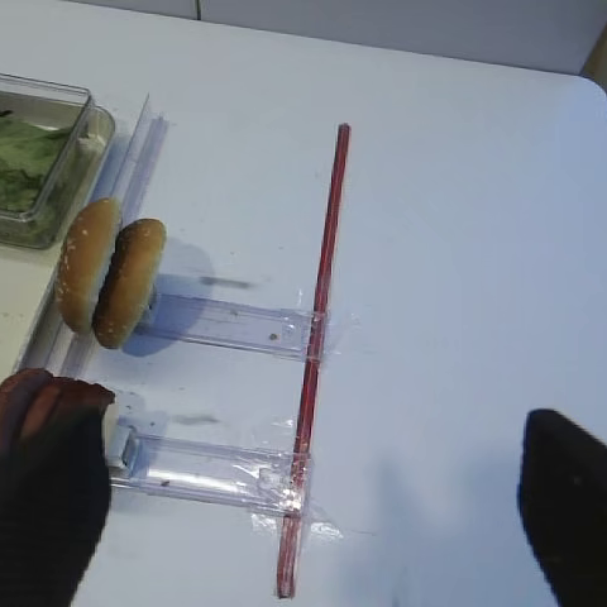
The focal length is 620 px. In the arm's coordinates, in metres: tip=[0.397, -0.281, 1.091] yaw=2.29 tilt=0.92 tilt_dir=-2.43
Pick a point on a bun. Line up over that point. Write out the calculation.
Bun: at (141, 240)
Going straight down, the gripper lands at: (305, 593)
Gap right in the picture ≈ -0.108 m
Gap up in the picture ≈ 0.196 m
Picture right, in the arm's axes = (cos(yaw), sin(yaw)) = (cos(2.29), sin(2.29)) = (-0.659, 0.752)
Picture up, in the arm's axes = (-sin(yaw), cos(yaw)) = (-0.752, -0.659)
Move = gap right · picture right + gap up · picture up = -0.108 · (-0.659, 0.752) + 0.196 · (-0.752, -0.659) = (-0.076, -0.210) m
Target = tip + move = (0.397, -0.281) + (-0.076, -0.210) = (0.321, -0.491) m
Distance to move = √((-0.076)² + (-0.210)²) = 0.223 m
Lined up before the move (within 0.02 m)? 0.223 ≥ 0.02, so no
